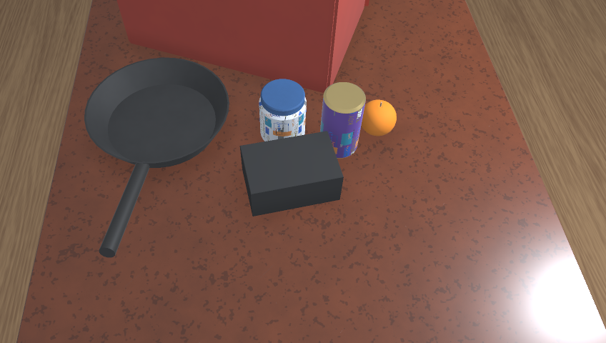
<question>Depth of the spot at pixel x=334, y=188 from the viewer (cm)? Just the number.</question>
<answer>81.8</answer>
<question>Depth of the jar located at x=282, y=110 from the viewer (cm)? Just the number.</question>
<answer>82.9</answer>
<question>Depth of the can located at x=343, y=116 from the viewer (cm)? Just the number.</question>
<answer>80.9</answer>
